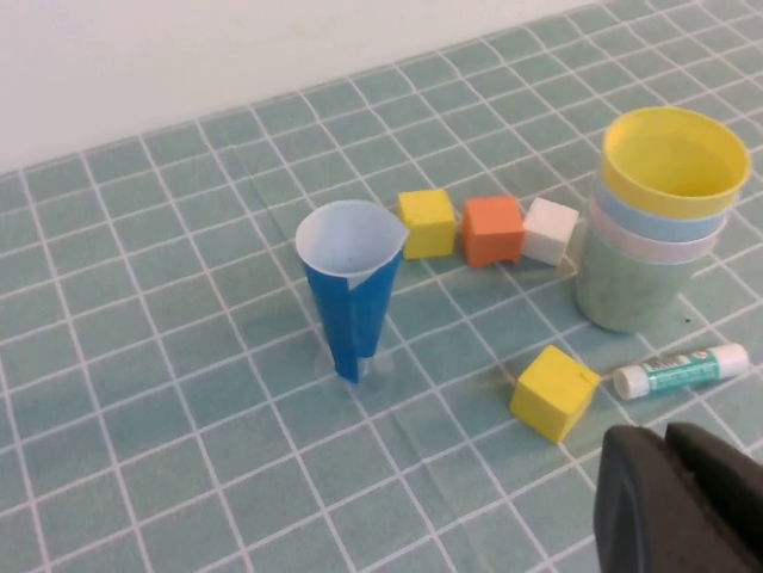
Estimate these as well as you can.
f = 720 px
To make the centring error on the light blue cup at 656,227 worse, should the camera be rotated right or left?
left

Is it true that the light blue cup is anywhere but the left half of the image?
yes

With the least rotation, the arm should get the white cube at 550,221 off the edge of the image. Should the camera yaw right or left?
left

